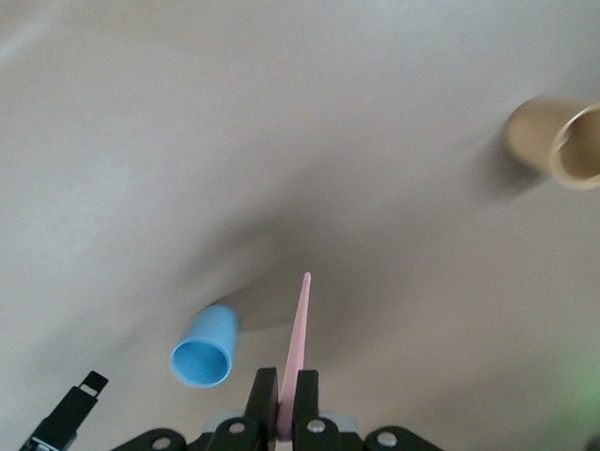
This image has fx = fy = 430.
Are the camera and the spot at pixel [236, 337] separated by more than 300 mm? True or false? Answer: True.
Distance between the spot at pixel [156, 61] and the spot at pixel [236, 337] please
Measure in millimetres. Answer: 399
From the viewpoint of this shot, is the spot at pixel [551, 378] under 1000 mm away? True or false? Answer: True.
In this picture, how far from the camera is the spot at pixel [282, 81], in millimetres? Answer: 518
The spot at pixel [64, 101] — depth, in millimetres? Answer: 546
Work out how far the spot at pixel [156, 61] is from the camera's viewpoint. Measure in millimetres. Answer: 521
